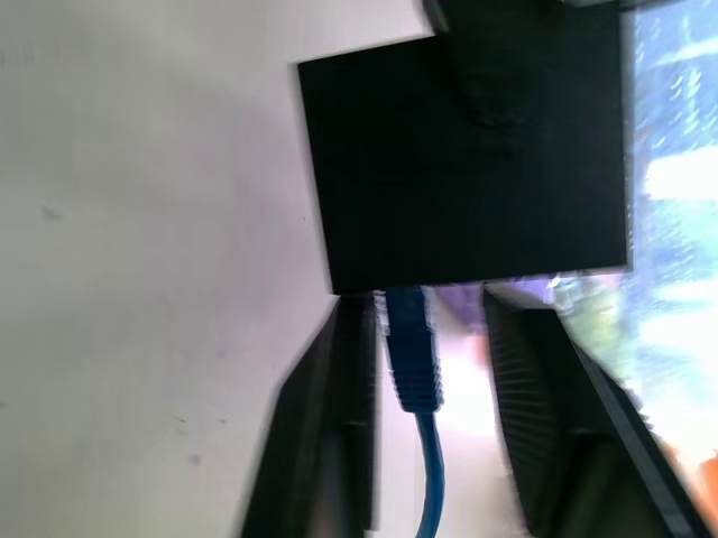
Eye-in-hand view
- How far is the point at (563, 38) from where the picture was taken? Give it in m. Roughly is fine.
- Estimated at 0.07 m.
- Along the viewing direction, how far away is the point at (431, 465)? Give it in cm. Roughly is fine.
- The depth is 10 cm.
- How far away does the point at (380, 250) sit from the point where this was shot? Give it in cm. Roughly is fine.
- 8 cm from the camera.
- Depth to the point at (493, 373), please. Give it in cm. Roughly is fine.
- It's about 9 cm away.
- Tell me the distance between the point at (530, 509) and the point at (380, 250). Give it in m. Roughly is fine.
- Roughly 0.05 m in a straight line.
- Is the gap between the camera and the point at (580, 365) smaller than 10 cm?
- Yes
